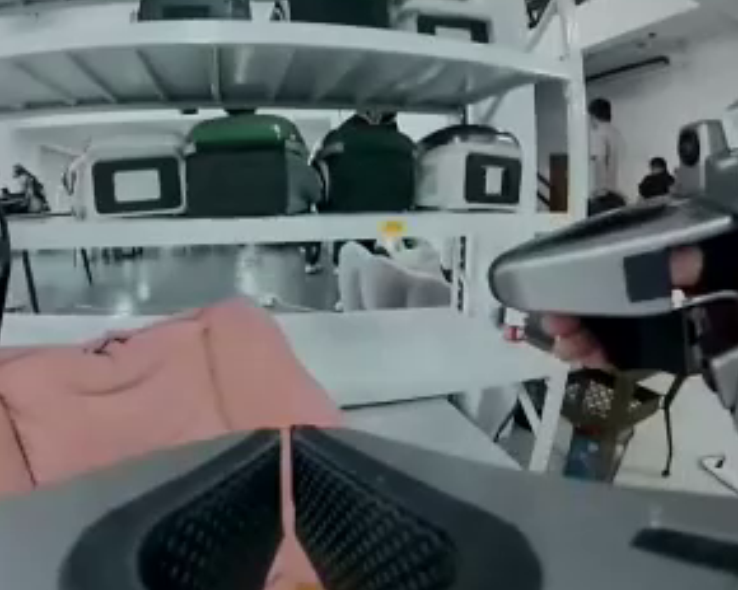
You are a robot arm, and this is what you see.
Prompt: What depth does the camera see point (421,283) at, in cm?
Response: Around 188.4 cm

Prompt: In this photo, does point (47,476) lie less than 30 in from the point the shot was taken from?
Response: Yes

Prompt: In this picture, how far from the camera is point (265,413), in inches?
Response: Around 26.3 in

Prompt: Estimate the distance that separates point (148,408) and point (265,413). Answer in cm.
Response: Around 20.4 cm

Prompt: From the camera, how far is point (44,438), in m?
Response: Around 0.433 m

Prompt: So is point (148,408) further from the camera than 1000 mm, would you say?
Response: No

